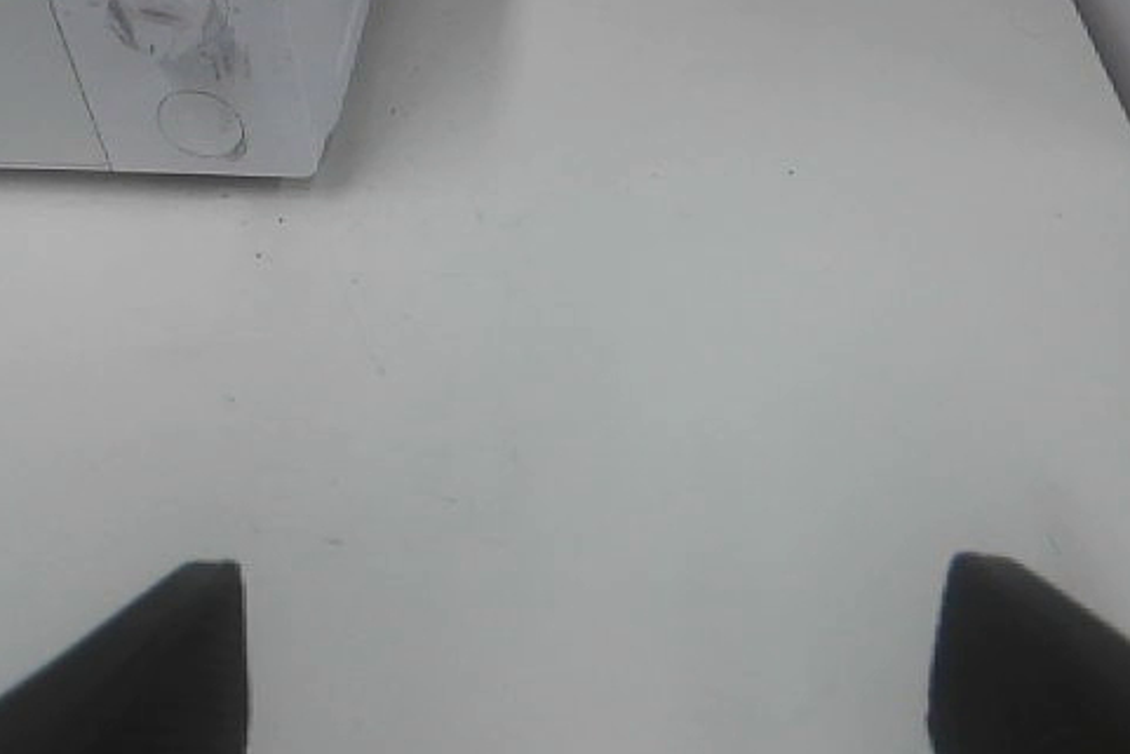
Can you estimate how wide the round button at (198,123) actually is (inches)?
1.4 inches
